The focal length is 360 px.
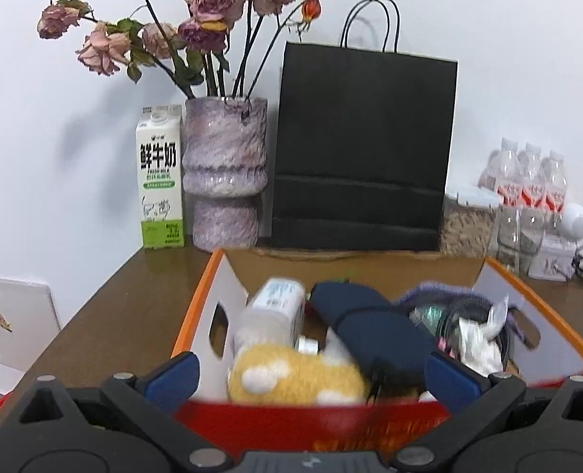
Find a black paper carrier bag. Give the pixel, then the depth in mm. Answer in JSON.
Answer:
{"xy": [363, 149], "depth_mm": 495}

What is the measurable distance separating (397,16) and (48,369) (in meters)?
0.709

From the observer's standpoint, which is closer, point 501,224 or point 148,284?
point 148,284

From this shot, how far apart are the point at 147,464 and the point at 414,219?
20.34 inches

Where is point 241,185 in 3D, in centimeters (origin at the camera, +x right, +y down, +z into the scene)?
(-7.2, -7.5, 51.1)

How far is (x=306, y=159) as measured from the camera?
19.85 inches

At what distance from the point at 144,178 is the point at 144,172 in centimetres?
1.1

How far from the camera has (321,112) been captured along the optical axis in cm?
48.3

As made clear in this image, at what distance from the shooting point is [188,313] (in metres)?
0.259

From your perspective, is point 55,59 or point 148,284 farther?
point 55,59

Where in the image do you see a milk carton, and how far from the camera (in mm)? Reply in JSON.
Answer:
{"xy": [159, 187], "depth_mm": 540}

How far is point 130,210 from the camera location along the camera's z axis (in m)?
0.661

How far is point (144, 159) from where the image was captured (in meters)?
0.520

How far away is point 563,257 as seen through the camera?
0.499 meters

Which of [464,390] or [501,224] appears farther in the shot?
[501,224]

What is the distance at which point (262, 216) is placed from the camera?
0.599m

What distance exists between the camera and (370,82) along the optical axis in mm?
466

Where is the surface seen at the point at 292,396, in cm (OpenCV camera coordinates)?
(0.0, 10.2, 21.0)

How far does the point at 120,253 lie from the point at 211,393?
0.566m
